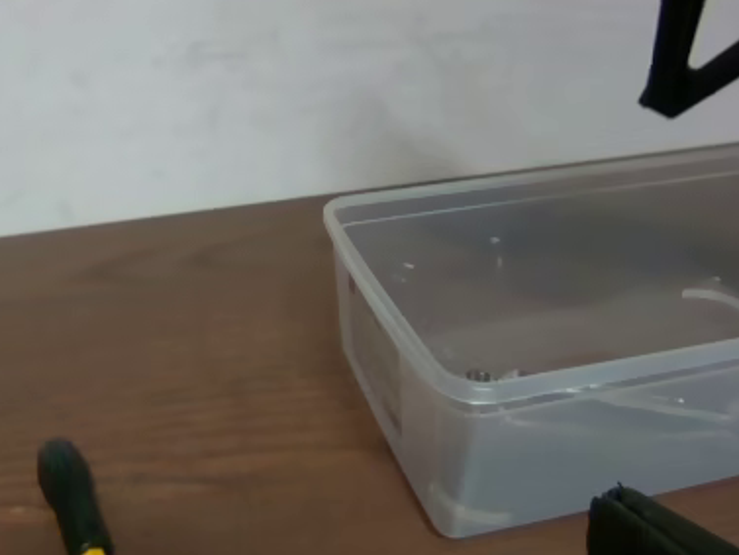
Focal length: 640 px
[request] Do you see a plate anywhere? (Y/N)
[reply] N
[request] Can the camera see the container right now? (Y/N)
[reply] Y
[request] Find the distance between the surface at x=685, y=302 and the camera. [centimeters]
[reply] approx. 46.8 cm
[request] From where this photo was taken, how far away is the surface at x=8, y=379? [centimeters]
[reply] approx. 37.5 cm
